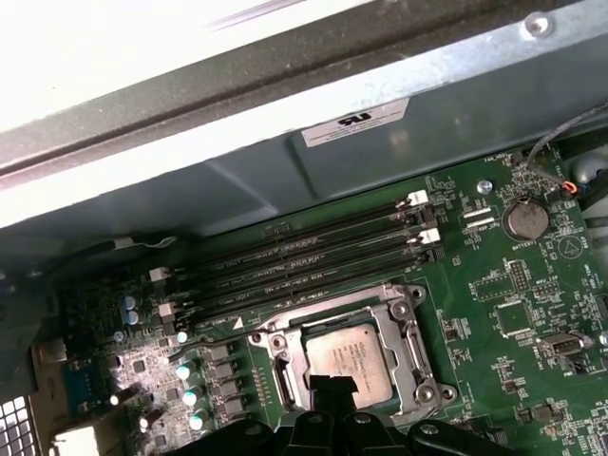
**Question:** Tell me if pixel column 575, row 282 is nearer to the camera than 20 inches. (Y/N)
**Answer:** Y

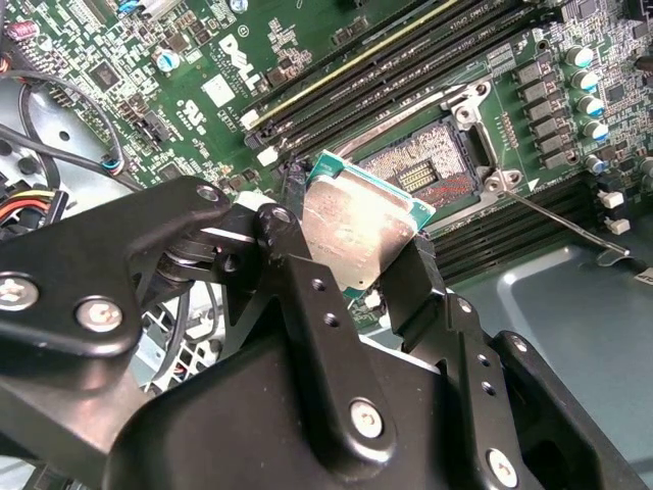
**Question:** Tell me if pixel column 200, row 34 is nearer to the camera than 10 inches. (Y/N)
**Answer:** Y

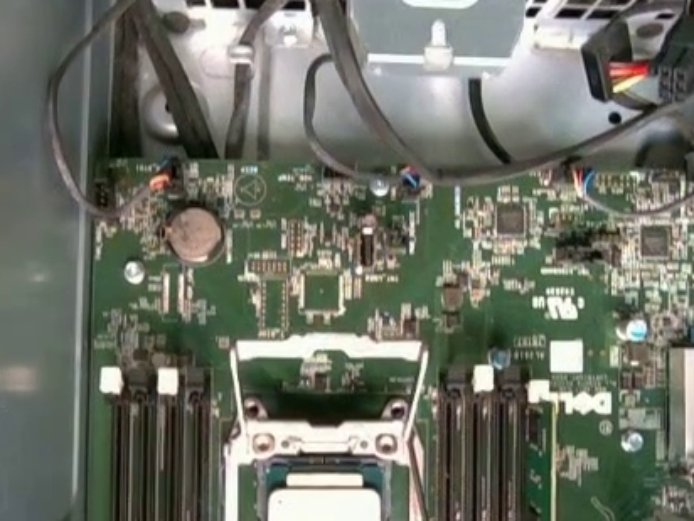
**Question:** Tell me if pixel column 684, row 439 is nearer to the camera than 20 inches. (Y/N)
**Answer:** Y

